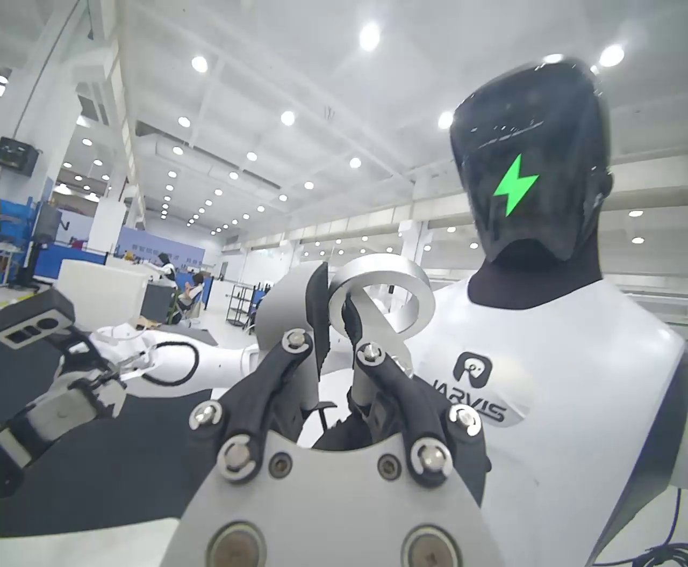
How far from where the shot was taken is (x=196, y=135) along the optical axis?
571.8cm

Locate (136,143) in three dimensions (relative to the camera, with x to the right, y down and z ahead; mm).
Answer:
(-5039, -3640, 6205)

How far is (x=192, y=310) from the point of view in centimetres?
458.8

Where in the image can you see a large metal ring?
(375,263)

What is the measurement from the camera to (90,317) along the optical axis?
0.860 meters

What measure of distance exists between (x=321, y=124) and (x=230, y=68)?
176.5cm

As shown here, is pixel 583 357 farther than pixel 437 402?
Yes

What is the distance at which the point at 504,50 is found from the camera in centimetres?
311.9

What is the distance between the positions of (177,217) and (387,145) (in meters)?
6.148

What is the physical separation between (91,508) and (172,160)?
26.783 ft

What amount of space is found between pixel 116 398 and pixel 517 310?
1.349 ft

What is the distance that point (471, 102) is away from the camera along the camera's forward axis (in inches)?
10.72

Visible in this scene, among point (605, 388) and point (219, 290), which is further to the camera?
point (219, 290)

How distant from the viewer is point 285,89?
14.249 feet

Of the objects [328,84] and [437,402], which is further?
[328,84]

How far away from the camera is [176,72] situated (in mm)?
4321

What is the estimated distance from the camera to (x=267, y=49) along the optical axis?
146.96 inches

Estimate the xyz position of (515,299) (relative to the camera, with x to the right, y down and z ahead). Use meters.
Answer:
(0.199, 0.014, 0.277)
